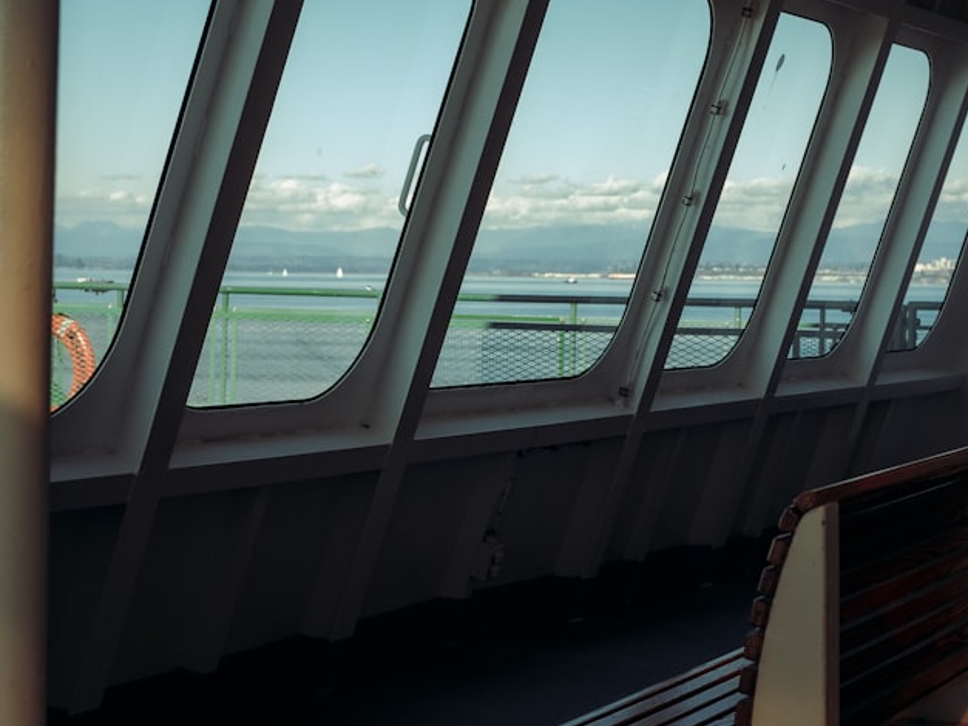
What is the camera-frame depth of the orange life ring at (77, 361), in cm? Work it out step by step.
Opposite edges: (58, 311), (58, 408)
Real size across the line of sight ≈ 28.3 cm
Size in the image = 408 - 311 = 97 px
Focal length ≈ 1680 px
Depth = focal length · real size / size in the image = 1680 · 28.3 / 97 = 490.1 cm
